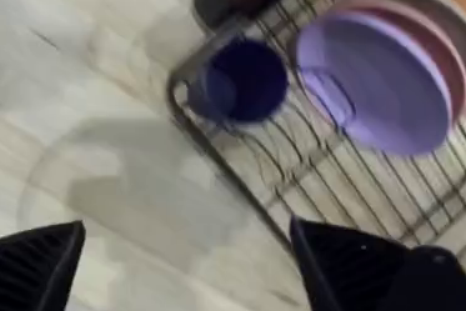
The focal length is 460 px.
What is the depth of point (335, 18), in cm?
41.1
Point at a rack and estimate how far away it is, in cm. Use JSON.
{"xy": [419, 200], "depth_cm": 58.6}
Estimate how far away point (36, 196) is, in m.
0.477
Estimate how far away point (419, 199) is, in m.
0.586
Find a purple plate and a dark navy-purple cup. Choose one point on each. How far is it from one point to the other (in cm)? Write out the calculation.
Purple plate: pixel (371, 76), depth ≈ 45.9 cm
Dark navy-purple cup: pixel (239, 86), depth ≈ 47.9 cm
Difference across the image ≈ 13.0 cm
Depth difference = 47.9 − 45.9 = 2.0 cm
Straight-line distance = √(difference across the image² + depth difference²) = √(13.0² + 2.0²) = 13.2 cm
